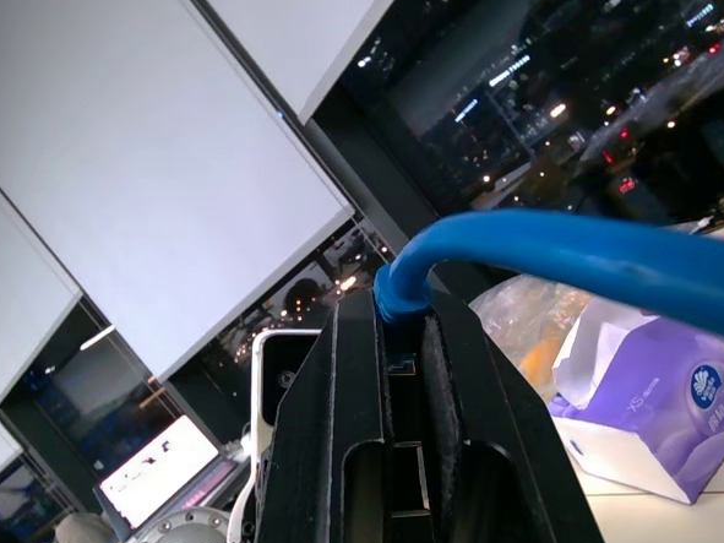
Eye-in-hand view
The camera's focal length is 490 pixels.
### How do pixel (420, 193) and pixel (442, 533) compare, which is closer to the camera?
pixel (442, 533)

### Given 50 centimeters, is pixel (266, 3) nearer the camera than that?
no

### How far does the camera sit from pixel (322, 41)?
about 88.6 centimeters

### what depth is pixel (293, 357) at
about 21.2 centimeters

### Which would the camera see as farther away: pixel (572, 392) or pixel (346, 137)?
pixel (346, 137)

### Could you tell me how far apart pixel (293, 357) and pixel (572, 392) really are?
about 23.9 centimeters

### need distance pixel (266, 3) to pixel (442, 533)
about 100.1 centimeters

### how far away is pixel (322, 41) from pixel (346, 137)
about 22.0 centimeters

